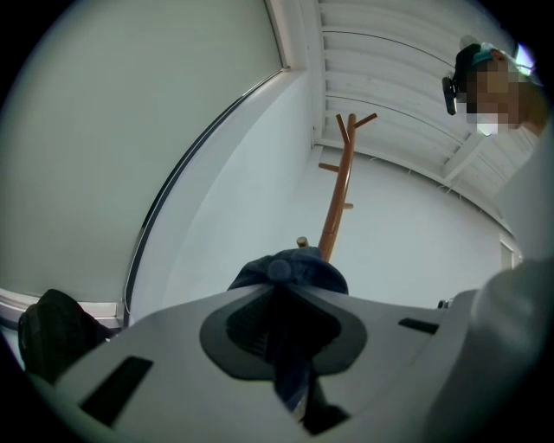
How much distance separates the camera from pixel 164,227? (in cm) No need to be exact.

about 38 cm

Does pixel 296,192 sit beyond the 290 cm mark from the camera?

no

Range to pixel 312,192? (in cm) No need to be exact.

about 129 cm

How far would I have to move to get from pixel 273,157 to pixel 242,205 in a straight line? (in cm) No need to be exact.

about 34 cm

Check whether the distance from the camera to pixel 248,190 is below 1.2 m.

yes

